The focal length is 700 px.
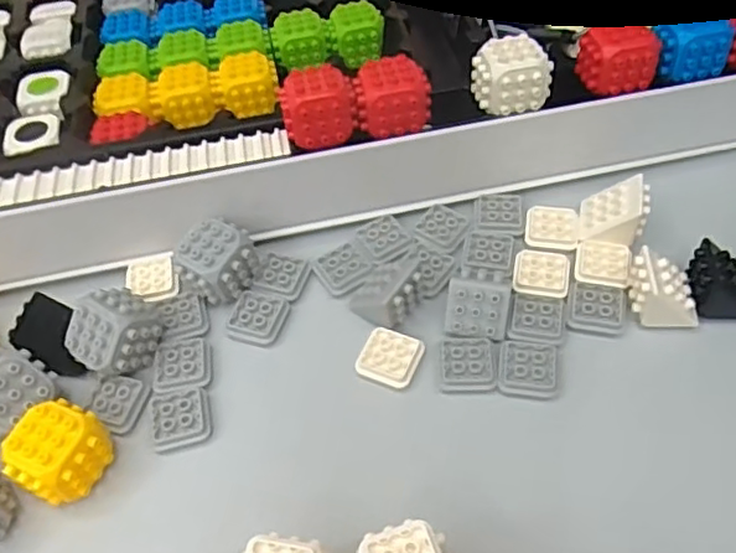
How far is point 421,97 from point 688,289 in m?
0.16

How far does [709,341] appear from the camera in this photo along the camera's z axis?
33.5cm

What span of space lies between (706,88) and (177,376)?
30.9 cm

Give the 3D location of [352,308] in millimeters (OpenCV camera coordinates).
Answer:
(-8, 16, 358)

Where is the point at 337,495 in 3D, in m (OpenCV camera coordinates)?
(-0.013, 0.093, 0.298)

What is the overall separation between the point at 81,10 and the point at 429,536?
407 mm

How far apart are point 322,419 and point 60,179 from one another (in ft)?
0.61

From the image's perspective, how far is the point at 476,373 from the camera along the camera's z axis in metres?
0.33

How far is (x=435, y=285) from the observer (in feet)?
1.18

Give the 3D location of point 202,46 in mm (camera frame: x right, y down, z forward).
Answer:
(-105, -146, 444)

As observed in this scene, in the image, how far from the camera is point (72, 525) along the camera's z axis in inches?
12.00

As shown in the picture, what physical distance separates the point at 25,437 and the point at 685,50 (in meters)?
0.36

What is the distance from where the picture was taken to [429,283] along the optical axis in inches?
14.09

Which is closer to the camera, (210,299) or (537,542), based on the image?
(537,542)

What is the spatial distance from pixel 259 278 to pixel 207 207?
0.05 meters

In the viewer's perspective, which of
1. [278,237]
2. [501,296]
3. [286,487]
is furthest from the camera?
[278,237]

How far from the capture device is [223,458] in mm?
313

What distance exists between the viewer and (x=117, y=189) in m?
0.35

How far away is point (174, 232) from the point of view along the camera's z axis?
373mm

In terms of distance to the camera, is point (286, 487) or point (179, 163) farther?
point (179, 163)

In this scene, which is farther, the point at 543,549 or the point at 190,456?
the point at 190,456

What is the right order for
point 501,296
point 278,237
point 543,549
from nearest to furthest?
point 543,549 < point 501,296 < point 278,237

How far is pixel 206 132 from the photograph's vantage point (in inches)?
14.87
